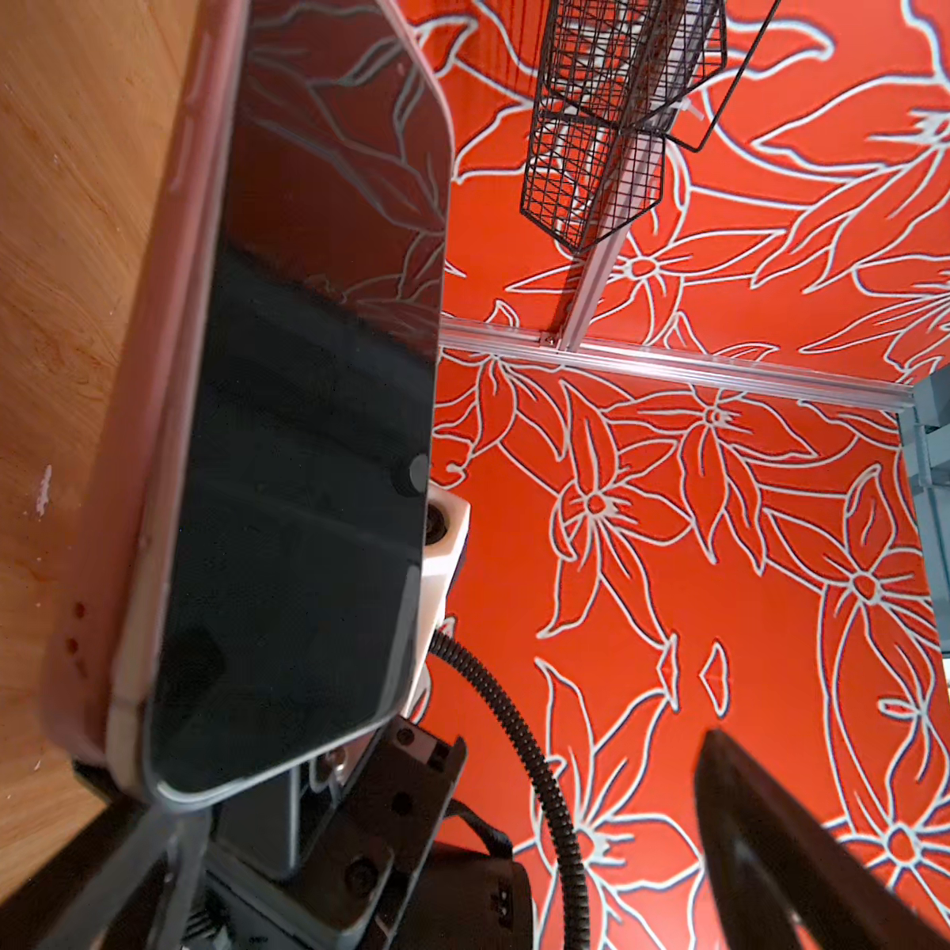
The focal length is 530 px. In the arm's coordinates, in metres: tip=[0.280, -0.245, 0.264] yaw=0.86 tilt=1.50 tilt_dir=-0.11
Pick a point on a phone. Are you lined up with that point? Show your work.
Phone: at (245, 655)
Where the gripper would land, going straight down: (314, 748)
Error right in the picture ≈ 0.017 m, after correcting for the viewing angle (in raw pixels, the point is left of the landing spot)
Error up in the picture ≈ 0.017 m
Picture right, in the arm's axes = (cos(yaw), sin(yaw)) = (cos(0.86), sin(0.86)) = (0.652, 0.758)
Picture up, in the arm's axes = (-sin(yaw), cos(yaw)) = (-0.758, 0.652)
Move = error right × picture right + error up × picture up = 0.017 × (0.652, 0.758) + 0.017 × (-0.758, 0.652) = (-0.002, 0.024) m
New position = tip + move = (0.280, -0.245) + (-0.002, 0.024) = (0.278, -0.221) m
Distance to move = √((-0.002)² + 0.024²) = 0.024 m
Lined up (within 0.02 m)? 0.024 ≥ 0.02, so no
